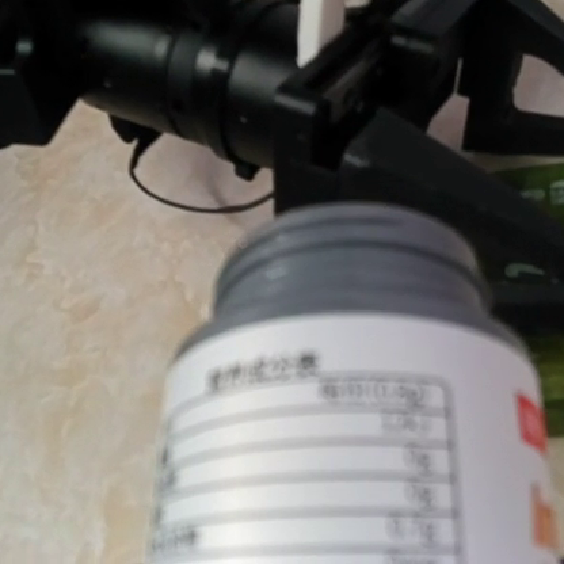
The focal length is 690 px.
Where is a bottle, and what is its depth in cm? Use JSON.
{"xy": [354, 415], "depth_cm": 6.7}
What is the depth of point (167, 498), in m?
0.07
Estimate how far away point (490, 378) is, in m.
0.07
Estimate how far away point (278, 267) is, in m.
0.09
